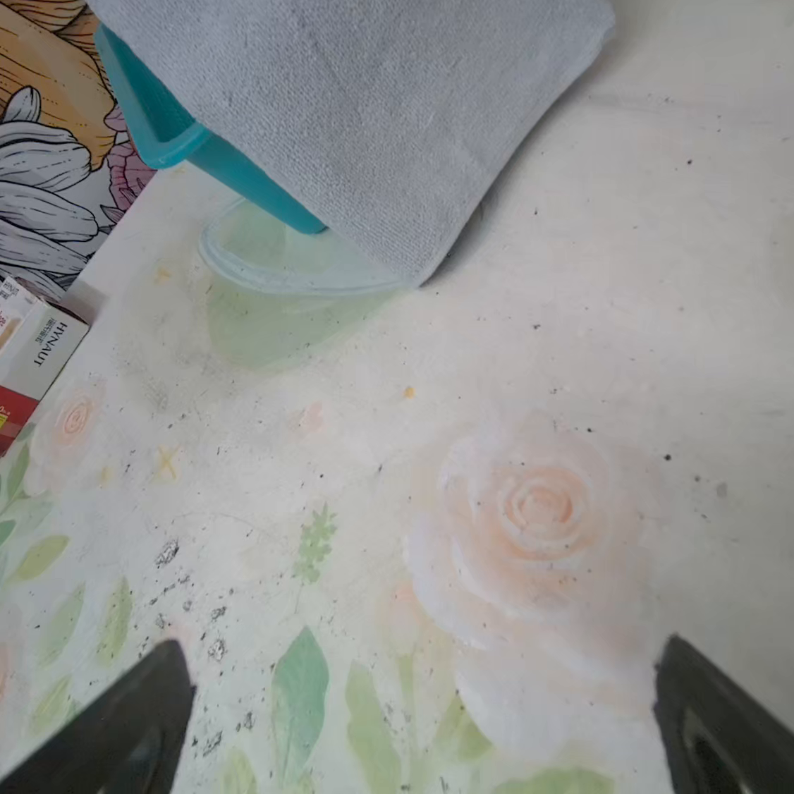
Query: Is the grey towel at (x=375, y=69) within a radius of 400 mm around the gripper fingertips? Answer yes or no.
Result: yes
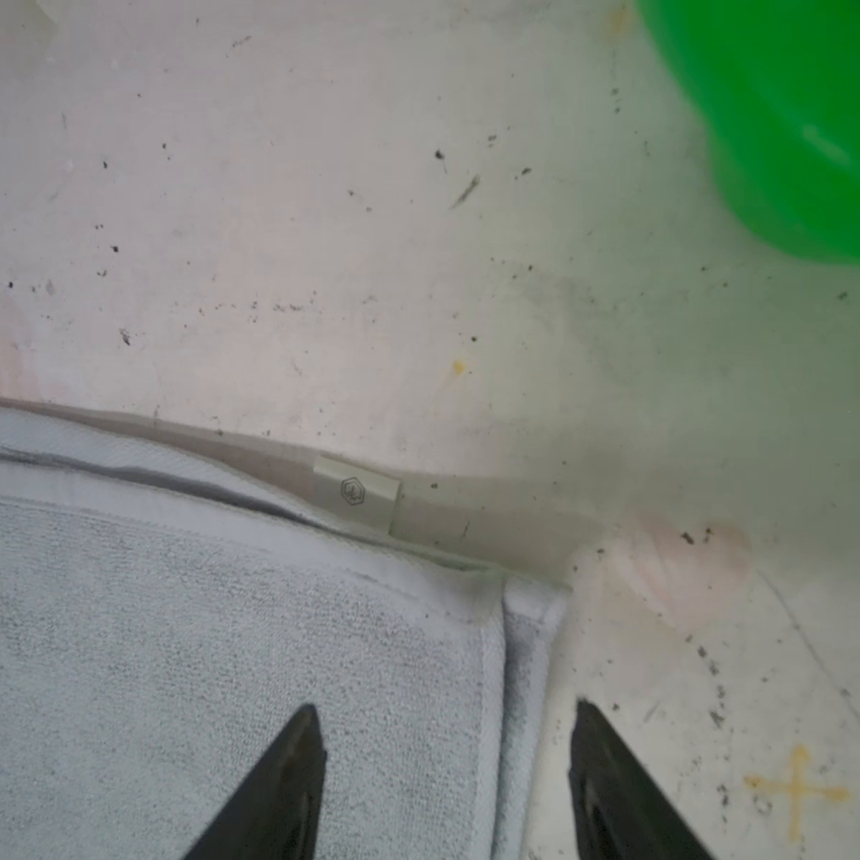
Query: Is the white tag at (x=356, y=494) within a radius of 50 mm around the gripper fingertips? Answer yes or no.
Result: no
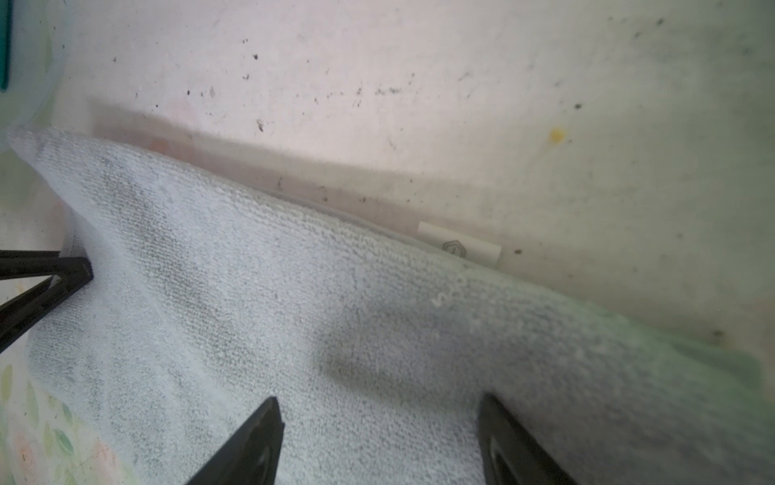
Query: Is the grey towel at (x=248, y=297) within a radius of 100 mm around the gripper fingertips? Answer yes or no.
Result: yes
